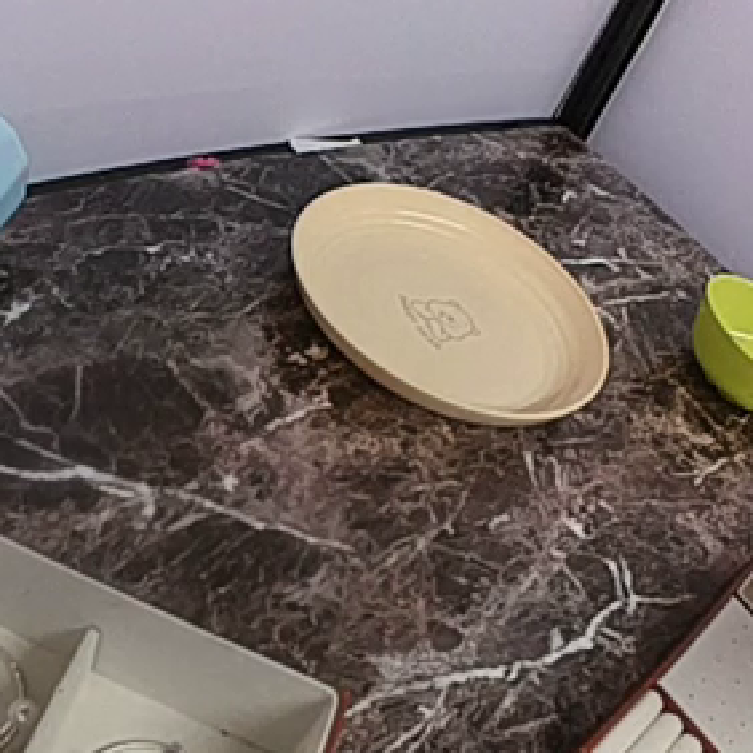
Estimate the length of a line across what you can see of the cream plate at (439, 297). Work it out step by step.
Actual size ≈ 19.5 cm
Edge pixels: (295, 230), (601, 382)
Apparent size = √((601 - 295)² + (382 - 230)²) = 342 px
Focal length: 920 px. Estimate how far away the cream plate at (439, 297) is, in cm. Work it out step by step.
Depth = focal length · actual size / apparent size = 920 · 19.5 / 342 = 52.5 cm
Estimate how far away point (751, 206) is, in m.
0.75
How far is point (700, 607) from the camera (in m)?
0.45
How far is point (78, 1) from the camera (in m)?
0.45
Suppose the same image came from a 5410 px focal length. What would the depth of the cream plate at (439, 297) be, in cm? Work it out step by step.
Depth = focal length · actual size / apparent size = 5410 · 19.5 / 342 = 308.5 cm
